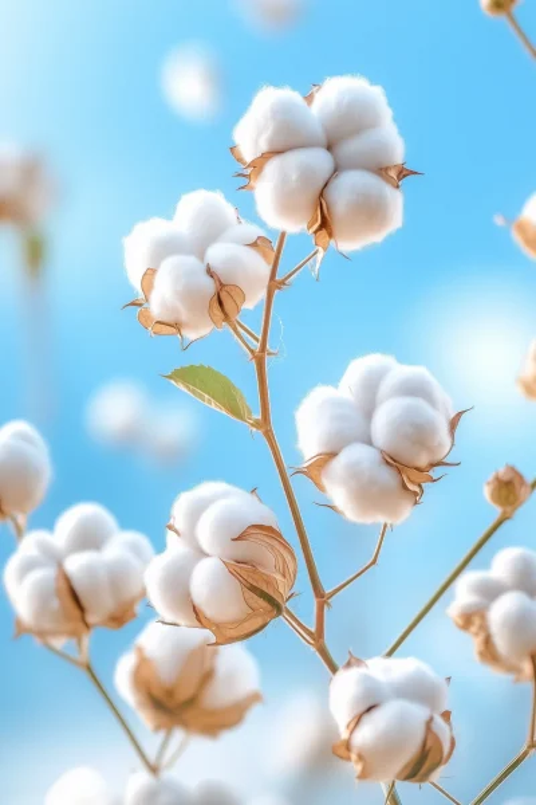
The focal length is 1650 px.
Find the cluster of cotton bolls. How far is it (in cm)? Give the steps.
Location: (324, 161)
Opposite edges: (255, 97), (397, 228)
Apparent size = √((397 - 255)² + (228 - 97)²) = 193 px
True size ≈ 7.8 cm
Distance from the camera = focal length · true size / apparent size = 1650 · 7.8 / 193 = 66.7 cm
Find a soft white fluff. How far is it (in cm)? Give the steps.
Location: (373, 431)
Opposite edges: (345, 515), (401, 365)
Apparent size = √((401 - 345)² + (515 - 365)²) = 160 px
True size ≈ 6.5 cm
Distance from the camera = focal length · true size / apparent size = 1650 · 6.5 / 160 = 67.0 cm
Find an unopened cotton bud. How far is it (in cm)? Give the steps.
Location: (507, 490)
Opposite edges: (500, 510), (515, 467)
Apparent size = √((515 - 500)² + (510 - 467)²) = 46 px
True size ≈ 1.8 cm
Distance from the camera = focal length · true size / apparent size = 1650 · 1.8 / 46 = 64.6 cm
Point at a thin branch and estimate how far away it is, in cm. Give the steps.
Location: (365, 566)
Opposite edges: (330, 600), (387, 523)
Apparent size = √((387 - 330)² + (600 - 523)²) = 96 px
True size ≈ 3.9 cm
Distance from the camera = focal length · true size / apparent size = 1650 · 3.9 / 96 = 67.0 cm
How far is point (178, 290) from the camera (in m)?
0.680
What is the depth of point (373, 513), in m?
0.663
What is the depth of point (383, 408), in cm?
67.1
